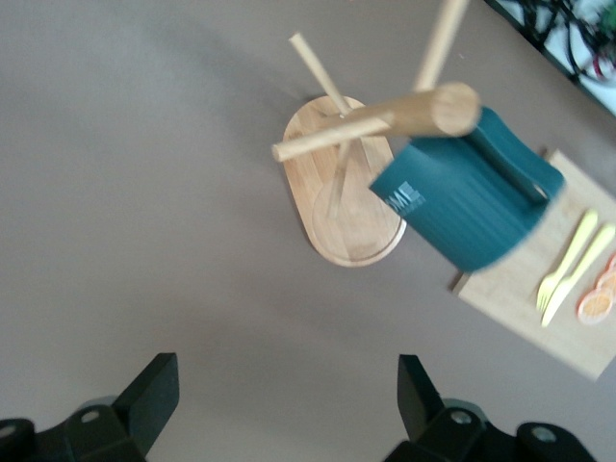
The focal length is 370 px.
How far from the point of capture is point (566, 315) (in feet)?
1.876

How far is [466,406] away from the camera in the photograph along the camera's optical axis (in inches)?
4.29

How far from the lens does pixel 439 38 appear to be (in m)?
0.198

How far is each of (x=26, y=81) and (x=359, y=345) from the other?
50.6cm

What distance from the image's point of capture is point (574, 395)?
0.639 metres

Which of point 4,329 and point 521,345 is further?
point 521,345

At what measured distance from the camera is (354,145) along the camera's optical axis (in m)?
0.455

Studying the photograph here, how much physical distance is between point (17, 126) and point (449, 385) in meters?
0.663

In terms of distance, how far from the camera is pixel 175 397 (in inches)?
5.90

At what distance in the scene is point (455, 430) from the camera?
0.330 feet

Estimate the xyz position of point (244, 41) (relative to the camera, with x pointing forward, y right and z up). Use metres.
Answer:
(0.413, -0.074, 0.215)

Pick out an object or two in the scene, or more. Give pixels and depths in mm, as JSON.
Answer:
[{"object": "cup", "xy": [461, 207], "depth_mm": 236}]

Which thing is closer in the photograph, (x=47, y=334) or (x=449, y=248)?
(x=449, y=248)

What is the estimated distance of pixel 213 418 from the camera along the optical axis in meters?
0.518

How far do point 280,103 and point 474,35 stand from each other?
25.8 cm

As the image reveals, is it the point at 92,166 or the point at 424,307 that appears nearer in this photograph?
the point at 92,166

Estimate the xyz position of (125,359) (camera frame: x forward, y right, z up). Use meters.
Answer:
(0.475, -0.238, -0.159)

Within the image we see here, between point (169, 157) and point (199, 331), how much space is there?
223 millimetres
